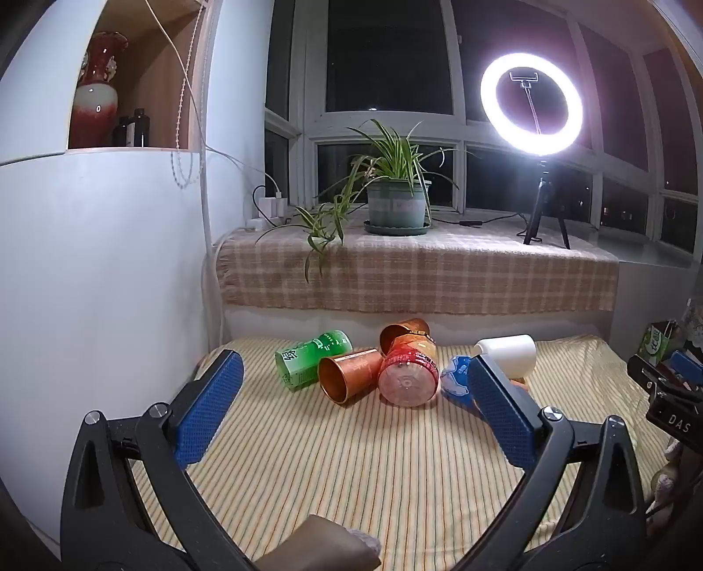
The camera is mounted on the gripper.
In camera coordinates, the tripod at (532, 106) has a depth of 425 mm.
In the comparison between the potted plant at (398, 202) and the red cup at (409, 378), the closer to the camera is the red cup.
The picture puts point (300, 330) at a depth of 548 mm.
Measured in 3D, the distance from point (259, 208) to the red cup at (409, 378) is 571 mm.
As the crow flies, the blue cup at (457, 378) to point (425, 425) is 78 mm.
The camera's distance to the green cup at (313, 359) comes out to 392 mm.
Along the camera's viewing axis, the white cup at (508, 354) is 357 mm out.
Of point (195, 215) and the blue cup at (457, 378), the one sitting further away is point (195, 215).
